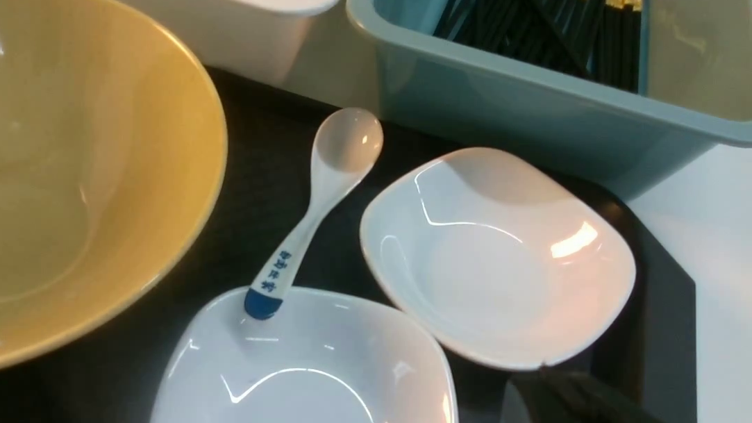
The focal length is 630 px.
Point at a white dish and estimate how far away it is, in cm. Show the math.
Pixel: (500, 262)
Edges: (401, 178), (593, 341)
Apparent span = sqrt((593 - 401)^2 + (341 - 178)^2) = 252 px
Real span: about 13.0 cm
Depth = focal length * real span / apparent span = 630 * 13.0 / 252 = 32.5 cm
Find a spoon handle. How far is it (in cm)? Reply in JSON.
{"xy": [275, 278], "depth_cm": 29.9}
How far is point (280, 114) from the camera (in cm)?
41.2
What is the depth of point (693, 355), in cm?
30.3
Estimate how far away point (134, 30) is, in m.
0.324
